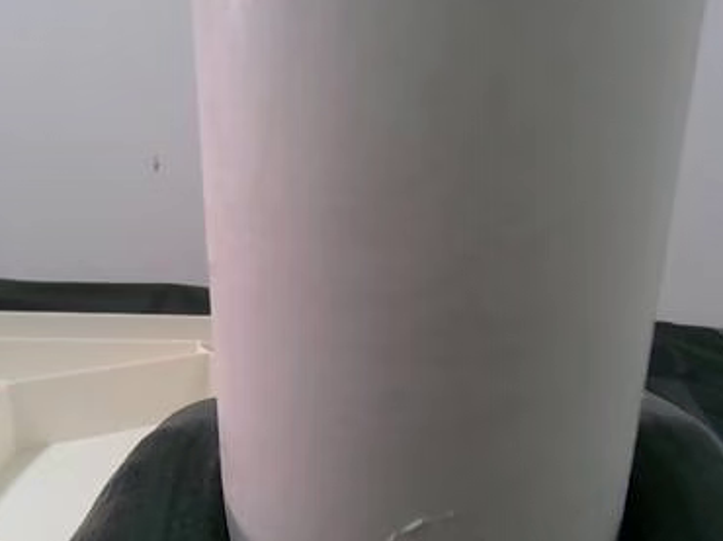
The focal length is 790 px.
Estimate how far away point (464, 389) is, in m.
0.055
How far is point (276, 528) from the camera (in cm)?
6.2
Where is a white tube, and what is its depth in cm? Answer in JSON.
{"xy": [448, 69], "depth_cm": 5.3}
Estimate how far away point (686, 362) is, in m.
0.542
